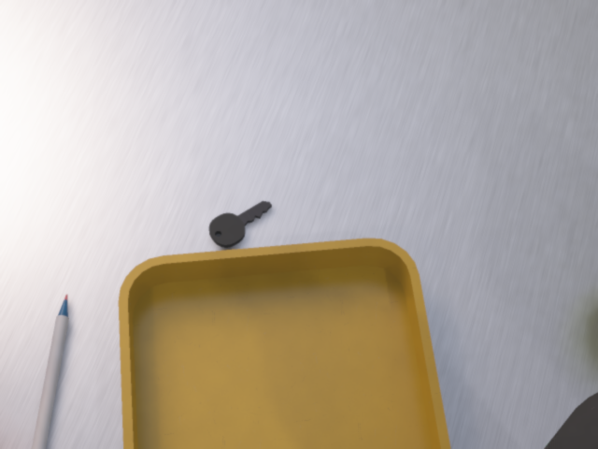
The camera's distance to pixel 522,357 comes out to 0.600 m.
In this image, the depth of the key at 234,224 is roughly 0.631 m.
From the lens, pixel 289,315 is about 0.605 m away.
The Euclidean distance from the key at 234,224 to pixel 290,404 measures 0.114 m.
In camera coordinates, pixel 221,256 has a depth of 0.594 m.
